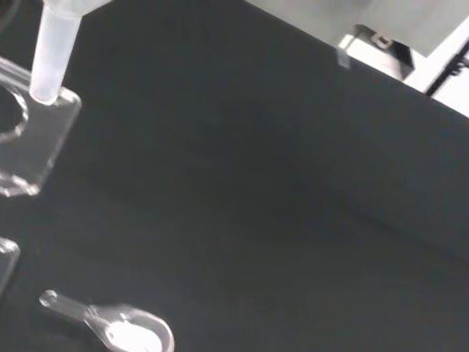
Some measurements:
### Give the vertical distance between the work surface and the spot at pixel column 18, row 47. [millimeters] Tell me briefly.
The spot at pixel column 18, row 47 is 0 millimeters above the work surface.

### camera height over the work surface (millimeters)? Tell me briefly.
The lens's height over the work surface is 387 millimeters.

